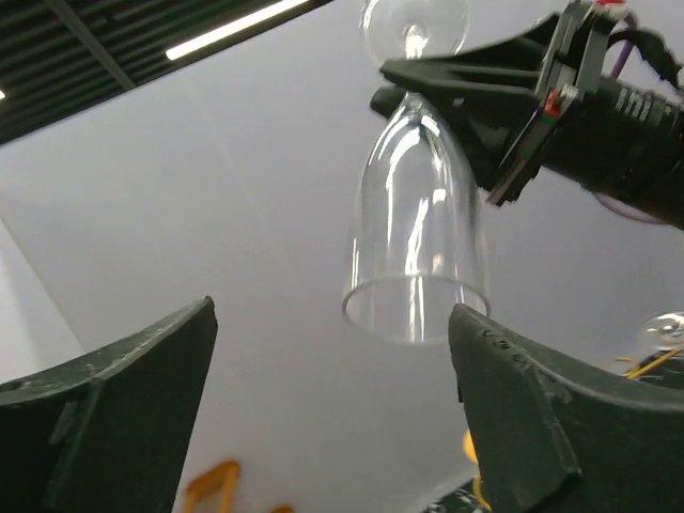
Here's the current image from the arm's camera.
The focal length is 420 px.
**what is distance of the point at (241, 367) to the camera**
0.79 metres

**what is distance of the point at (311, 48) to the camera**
0.80 metres

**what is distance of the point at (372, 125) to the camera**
0.83 metres

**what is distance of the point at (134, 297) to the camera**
0.76 metres

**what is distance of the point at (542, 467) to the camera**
0.08 metres

